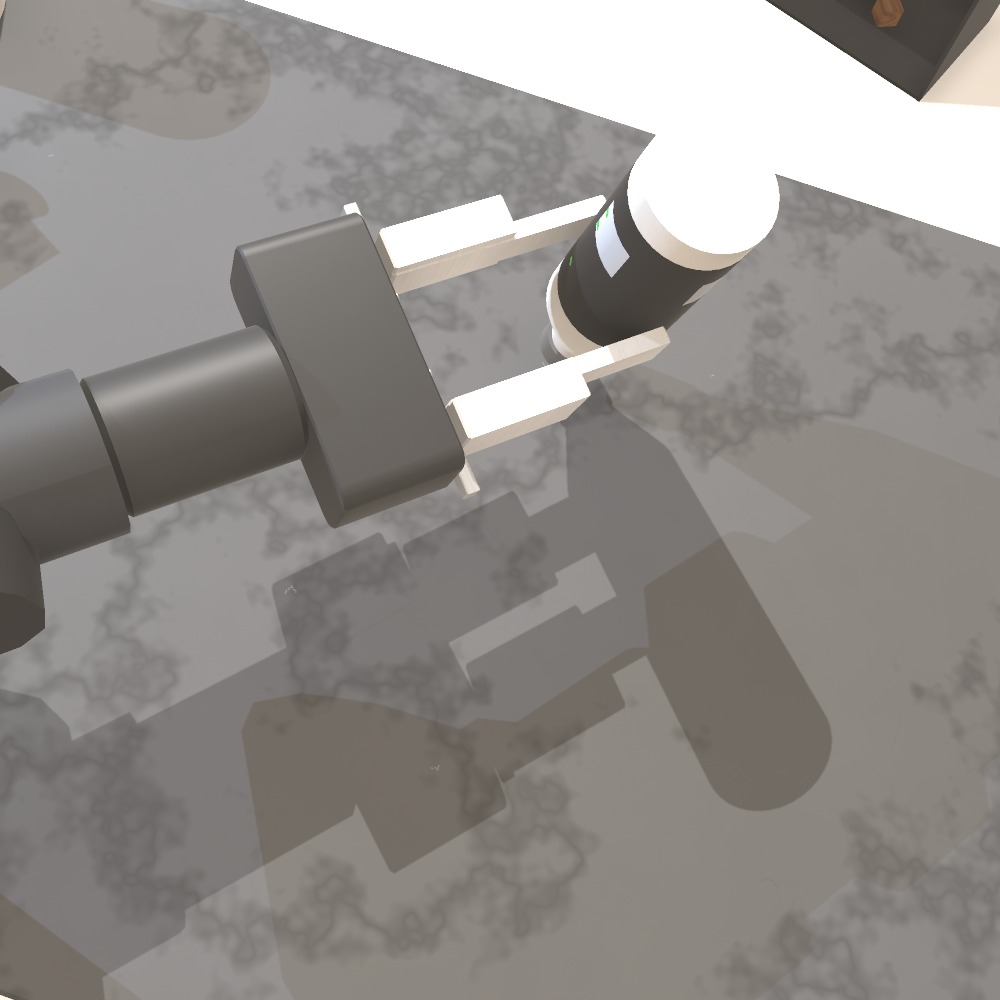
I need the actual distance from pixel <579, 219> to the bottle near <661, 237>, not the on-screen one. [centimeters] 8.1
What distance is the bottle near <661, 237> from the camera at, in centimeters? 47.7
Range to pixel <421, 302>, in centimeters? 66.5
